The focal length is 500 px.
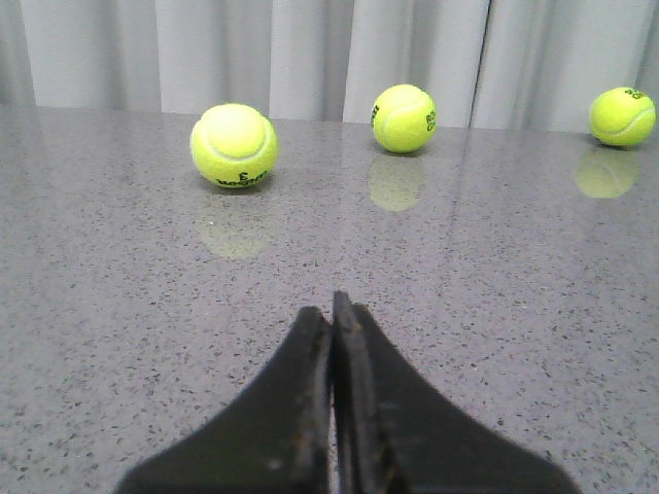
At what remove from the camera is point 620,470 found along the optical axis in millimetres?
180

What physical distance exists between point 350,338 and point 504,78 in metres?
0.596

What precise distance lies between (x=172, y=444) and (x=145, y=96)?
54.8 centimetres

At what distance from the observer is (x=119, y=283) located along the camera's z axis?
0.279 metres

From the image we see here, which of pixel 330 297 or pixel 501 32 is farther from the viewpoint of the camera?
pixel 501 32

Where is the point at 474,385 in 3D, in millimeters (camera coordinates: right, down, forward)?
(61, 69, 217)

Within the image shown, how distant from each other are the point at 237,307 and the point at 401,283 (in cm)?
9.4

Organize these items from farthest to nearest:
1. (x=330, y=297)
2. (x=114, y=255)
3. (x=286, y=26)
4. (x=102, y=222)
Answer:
1. (x=286, y=26)
2. (x=102, y=222)
3. (x=114, y=255)
4. (x=330, y=297)

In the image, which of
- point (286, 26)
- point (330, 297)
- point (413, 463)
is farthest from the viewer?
point (286, 26)

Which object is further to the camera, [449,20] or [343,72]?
[343,72]

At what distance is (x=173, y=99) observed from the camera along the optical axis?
62.8 centimetres

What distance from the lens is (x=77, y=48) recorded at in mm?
611

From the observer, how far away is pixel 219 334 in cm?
24.1

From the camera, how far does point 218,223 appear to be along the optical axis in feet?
1.160

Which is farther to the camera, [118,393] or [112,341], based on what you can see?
[112,341]

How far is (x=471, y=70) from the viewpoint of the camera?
2.026 ft

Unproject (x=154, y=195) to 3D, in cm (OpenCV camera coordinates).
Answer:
(-13.7, -2.3, 39.5)

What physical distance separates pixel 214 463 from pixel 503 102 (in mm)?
645

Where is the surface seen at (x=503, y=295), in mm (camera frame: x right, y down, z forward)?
(96, 40, 282)

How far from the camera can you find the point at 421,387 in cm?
8.2

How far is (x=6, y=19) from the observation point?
1.952 feet

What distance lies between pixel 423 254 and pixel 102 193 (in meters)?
0.250

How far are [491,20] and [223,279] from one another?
48.1 centimetres
